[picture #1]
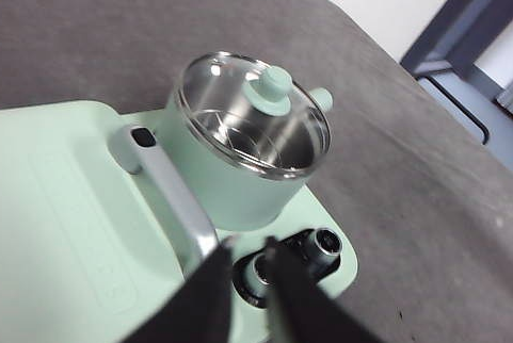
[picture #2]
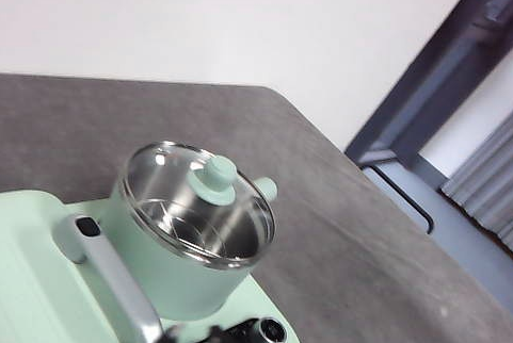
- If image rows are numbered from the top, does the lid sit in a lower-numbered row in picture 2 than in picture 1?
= no
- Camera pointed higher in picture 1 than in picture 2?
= no
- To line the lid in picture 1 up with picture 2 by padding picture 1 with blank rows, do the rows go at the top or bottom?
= top
